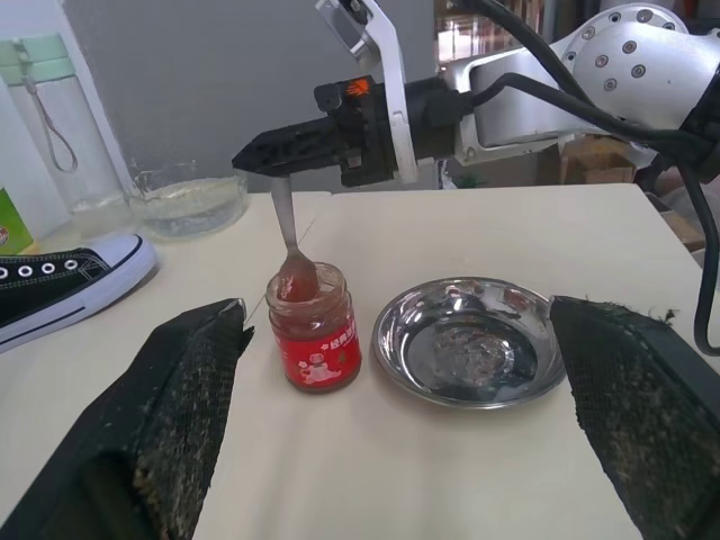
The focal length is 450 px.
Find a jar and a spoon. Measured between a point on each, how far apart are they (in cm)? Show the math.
Jar: at (316, 332), depth ≈ 29.0 cm
Spoon: at (298, 275), depth ≈ 29.9 cm
Difference across the image ≈ 3.9 cm
Depth difference = 29.9 - 29.0 = 0.9 cm
Straight-line distance = √(difference across the image² + depth difference²) = √(3.9² + 0.9²) = 4.0 cm
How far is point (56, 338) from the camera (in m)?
0.407
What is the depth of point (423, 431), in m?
0.283
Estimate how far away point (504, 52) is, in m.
0.218
